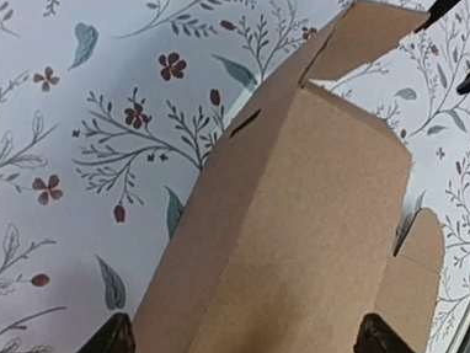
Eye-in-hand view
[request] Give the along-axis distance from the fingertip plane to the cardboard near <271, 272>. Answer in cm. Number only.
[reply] 2.3
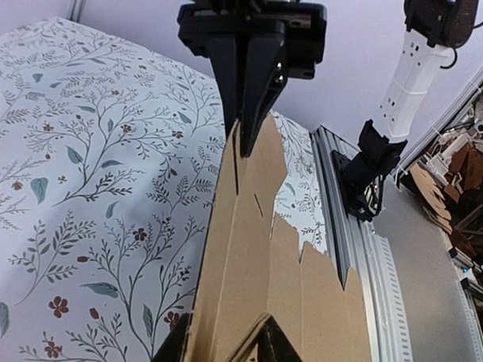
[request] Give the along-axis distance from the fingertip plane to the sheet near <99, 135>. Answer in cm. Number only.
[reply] 24.7
